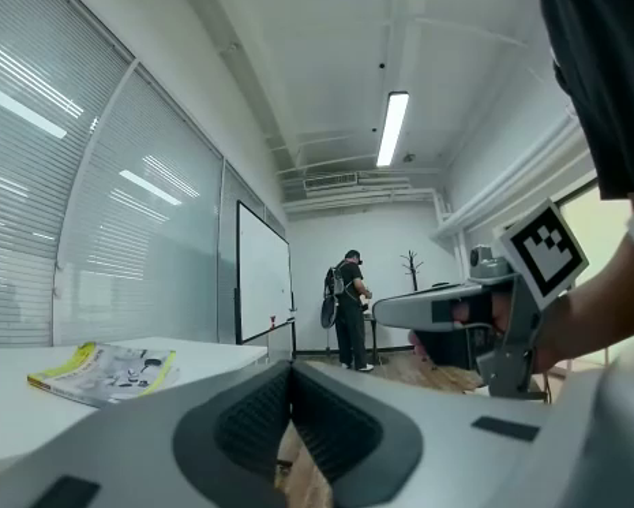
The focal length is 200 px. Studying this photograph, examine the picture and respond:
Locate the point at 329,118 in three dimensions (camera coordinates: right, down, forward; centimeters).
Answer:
(21.4, -187.8, 257.7)

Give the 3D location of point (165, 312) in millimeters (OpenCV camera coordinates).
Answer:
(-806, 316, 902)

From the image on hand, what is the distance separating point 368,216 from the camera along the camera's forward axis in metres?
3.842

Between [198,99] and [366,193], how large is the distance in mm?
2886

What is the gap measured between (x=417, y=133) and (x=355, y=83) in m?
1.270

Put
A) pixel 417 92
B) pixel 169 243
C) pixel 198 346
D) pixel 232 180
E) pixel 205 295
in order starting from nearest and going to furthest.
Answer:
pixel 198 346 → pixel 169 243 → pixel 205 295 → pixel 232 180 → pixel 417 92

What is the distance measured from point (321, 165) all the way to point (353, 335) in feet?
9.234

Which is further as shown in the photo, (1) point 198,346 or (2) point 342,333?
(2) point 342,333

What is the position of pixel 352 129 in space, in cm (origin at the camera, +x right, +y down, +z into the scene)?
(56.0, -183.1, 278.8)

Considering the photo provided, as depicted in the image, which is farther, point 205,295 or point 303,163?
point 303,163

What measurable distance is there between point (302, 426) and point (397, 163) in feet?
13.216

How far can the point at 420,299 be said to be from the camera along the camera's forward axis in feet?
0.563

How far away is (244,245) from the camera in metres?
1.245

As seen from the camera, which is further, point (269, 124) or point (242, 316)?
point (269, 124)

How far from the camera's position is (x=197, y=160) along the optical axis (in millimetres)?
1282

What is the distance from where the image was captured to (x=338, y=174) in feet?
11.398

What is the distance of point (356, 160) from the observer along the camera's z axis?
135.83 inches

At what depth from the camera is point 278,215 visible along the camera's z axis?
10.828ft

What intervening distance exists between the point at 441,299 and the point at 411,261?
12.230 feet

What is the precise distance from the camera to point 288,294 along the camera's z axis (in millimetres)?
2131

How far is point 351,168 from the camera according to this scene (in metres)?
3.656

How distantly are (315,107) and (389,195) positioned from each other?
1956mm

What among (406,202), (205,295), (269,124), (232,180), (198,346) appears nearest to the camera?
(198,346)
